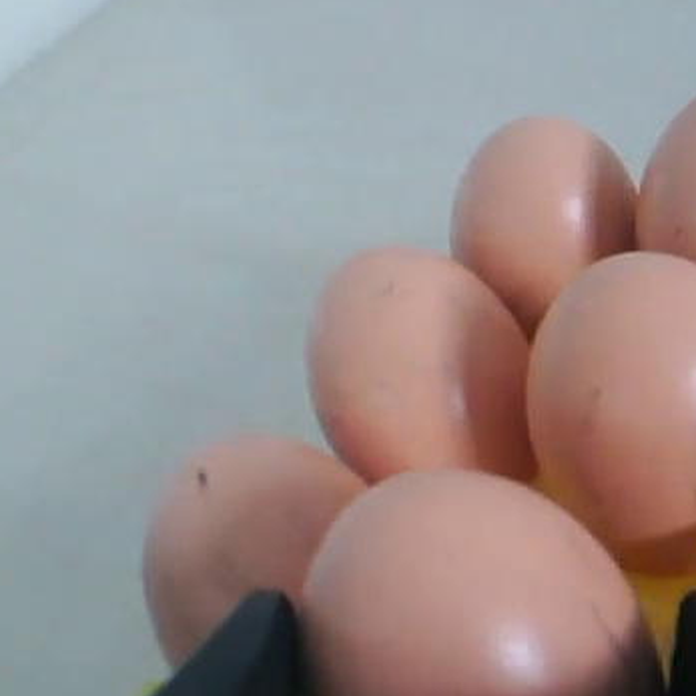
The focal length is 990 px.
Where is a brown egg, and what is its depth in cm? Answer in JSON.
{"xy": [484, 680], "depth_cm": 9.7}
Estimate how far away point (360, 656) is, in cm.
10.1
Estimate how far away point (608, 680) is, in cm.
10.1
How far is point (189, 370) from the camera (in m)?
0.328
